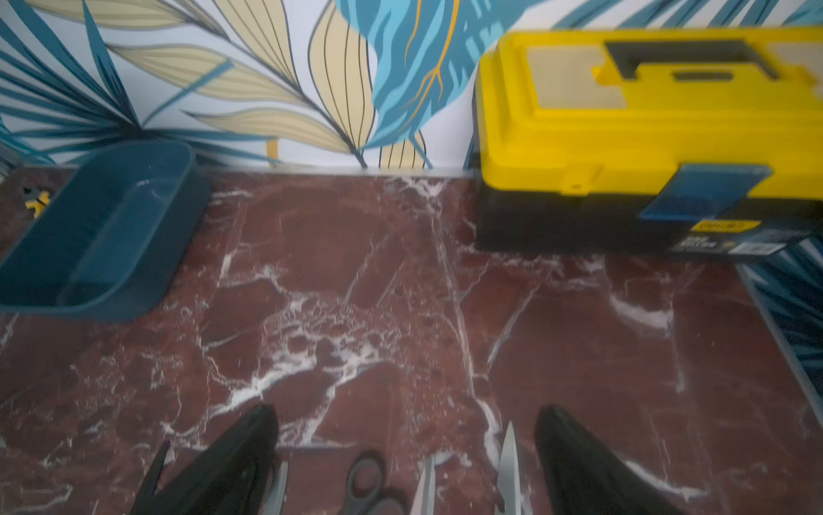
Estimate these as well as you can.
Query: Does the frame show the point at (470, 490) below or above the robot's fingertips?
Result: below
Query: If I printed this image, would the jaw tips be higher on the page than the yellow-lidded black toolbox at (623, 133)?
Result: no
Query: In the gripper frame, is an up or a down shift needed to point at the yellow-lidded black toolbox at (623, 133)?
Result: up
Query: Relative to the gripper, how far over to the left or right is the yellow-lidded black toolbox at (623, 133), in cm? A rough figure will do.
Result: right 17 centimetres
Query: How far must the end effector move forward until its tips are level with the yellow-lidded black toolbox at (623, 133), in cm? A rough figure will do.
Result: 17 centimetres
